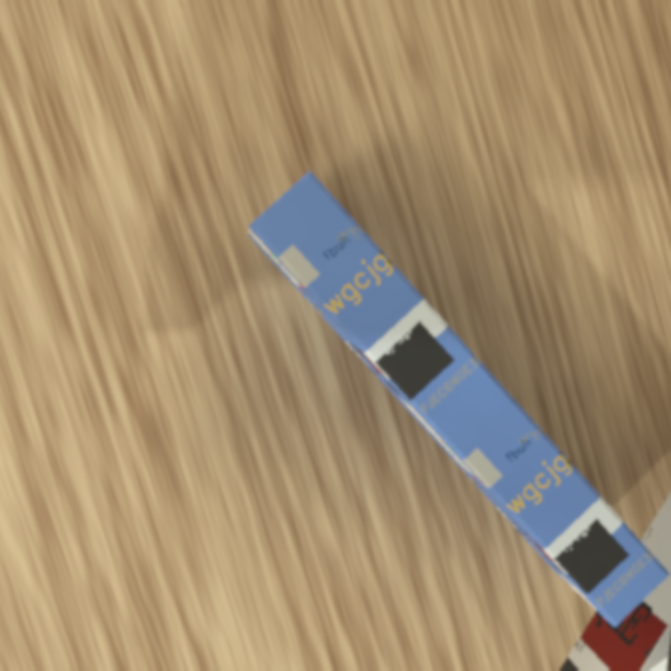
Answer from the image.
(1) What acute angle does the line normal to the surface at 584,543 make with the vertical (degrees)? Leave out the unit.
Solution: 0
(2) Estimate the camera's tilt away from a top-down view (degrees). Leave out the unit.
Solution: 6
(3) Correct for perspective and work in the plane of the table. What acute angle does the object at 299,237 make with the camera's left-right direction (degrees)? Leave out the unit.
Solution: 48
